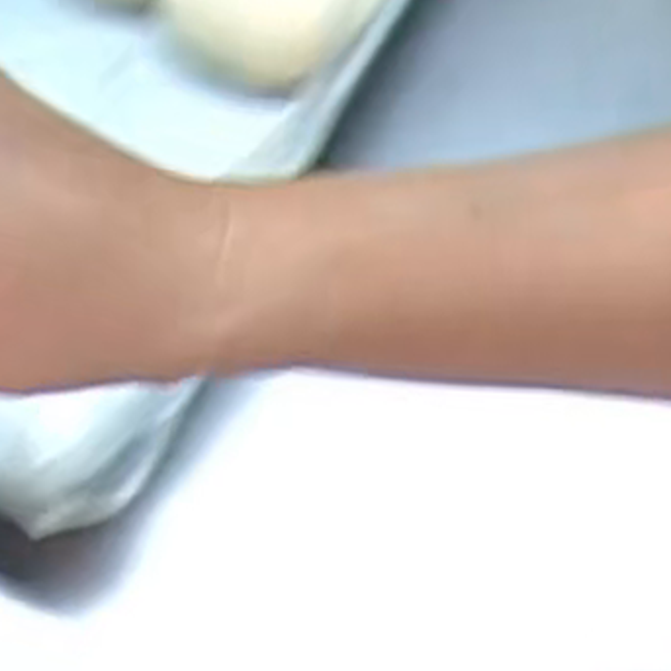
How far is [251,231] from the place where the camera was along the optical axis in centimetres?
32.8

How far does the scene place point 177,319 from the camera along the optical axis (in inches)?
12.69

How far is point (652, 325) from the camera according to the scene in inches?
13.92

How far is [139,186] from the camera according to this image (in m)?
0.329

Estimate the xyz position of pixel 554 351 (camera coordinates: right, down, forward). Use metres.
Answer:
(0.049, 0.003, 0.358)

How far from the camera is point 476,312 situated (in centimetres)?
34.3

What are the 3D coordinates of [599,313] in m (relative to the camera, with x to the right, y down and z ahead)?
(0.058, -0.005, 0.349)

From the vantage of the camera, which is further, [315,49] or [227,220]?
[315,49]

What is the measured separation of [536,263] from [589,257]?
0.012 meters

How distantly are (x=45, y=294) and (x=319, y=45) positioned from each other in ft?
1.029

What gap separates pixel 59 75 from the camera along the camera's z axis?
663mm

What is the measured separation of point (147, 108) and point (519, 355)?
1.081 feet

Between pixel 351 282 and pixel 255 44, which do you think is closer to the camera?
pixel 351 282

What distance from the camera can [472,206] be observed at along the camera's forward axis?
1.091ft

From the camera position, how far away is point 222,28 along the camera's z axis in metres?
0.631

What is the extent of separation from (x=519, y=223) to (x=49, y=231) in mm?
99

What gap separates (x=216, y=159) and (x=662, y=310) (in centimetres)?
32.6

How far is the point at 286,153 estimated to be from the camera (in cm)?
61.8

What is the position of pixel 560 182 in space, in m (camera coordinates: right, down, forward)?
(0.049, -0.033, 0.343)

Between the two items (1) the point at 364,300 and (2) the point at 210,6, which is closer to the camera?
(1) the point at 364,300
